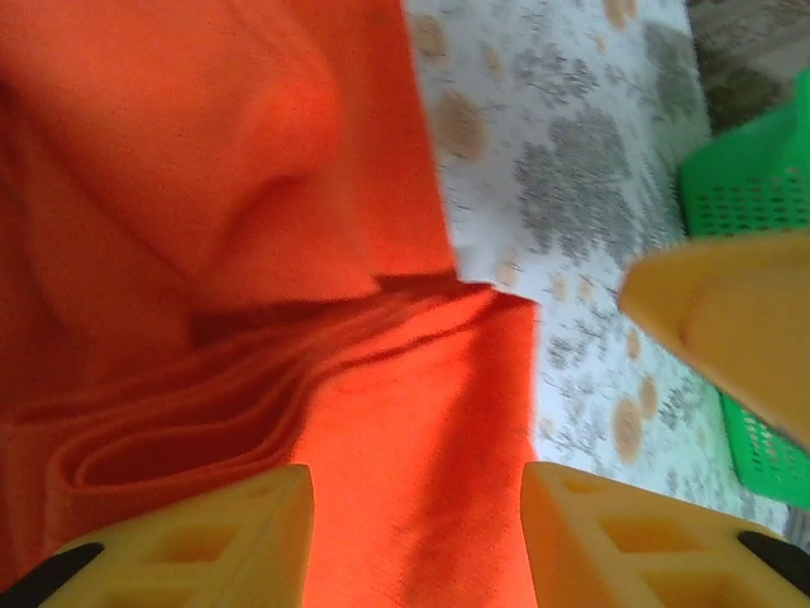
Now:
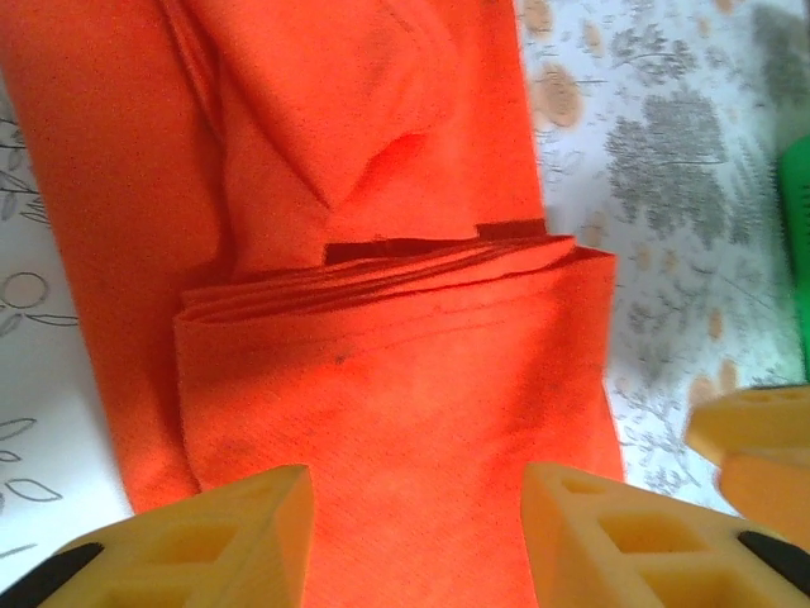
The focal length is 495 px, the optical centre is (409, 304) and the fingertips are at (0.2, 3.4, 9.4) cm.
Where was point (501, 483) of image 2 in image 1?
[427, 579]
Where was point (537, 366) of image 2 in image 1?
[459, 438]
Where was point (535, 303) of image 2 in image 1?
[452, 368]
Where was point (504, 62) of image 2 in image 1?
[397, 89]
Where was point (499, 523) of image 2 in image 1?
out of view
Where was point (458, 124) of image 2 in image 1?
[347, 163]
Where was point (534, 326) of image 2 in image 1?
[453, 393]
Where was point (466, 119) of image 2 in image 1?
[356, 157]
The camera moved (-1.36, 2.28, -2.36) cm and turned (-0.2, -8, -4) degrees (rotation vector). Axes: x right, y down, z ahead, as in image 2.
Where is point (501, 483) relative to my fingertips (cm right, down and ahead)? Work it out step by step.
Match in image 1: (427, 579)
Lens distortion: small
Without the rotation = (427, 579) rotated by (0.2, 8, 4) degrees = (477, 583)
Disparity in y = 583 - 483 = 100 px
Pixels from centre = 583 - 304 = 279 px
Depth = (focal length · move down - pixels from centre · move ahead) / disparity = (495 · 2.28 - 279 · (-2.36)) / 100 = (1128.6 - (-658.44)) / 100 = 1787.04 / 100 = 17.9 cm
Right of the camera = (x - centre x) · depth / focal length = (501 - 409) · 17.9 / 495 = 3.3 cm
Down from the camera = (y - centre y) · depth / focal length = (483 - 304) · 17.9 / 495 = 6.5 cm
Offset = (right, down, depth) - fingertips = (3.3, 6.5, 17.9) - (0.2, 3.4, 9.4) = (3.1, 3.1, 8.5) cm
Between the fingers? no
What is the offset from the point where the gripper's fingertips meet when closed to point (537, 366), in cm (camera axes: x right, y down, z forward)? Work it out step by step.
Match in image 1: (459, 438)
Lens distortion: small
Without the rotation = (459, 438) rotated by (0.2, 8, 4) degrees = (520, 445)
Disparity in y = 445 - 366 = 79 px
Pixels from centre = 445 - 304 = 141 px
Depth = (focal length · move down - pixels from centre · move ahead) / disparity = (495 · 2.28 - 141 · (-2.36)) / 79 = (1128.6 - (-332.76)) / 79 = 1461.36 / 79 = 18.5 cm
Right of the camera = (x - centre x) · depth / focal length = (537 - 409) · 18.5 / 495 = 4.8 cm
Down from the camera = (y - centre y) · depth / focal length = (366 - 304) · 18.5 / 495 = 2.3 cm
Offset = (right, down, depth) - fingertips = (4.8, 2.3, 18.5) - (0.2, 3.4, 9.4) = (4.6, -1.1, 9.1) cm
Between the fingers? no
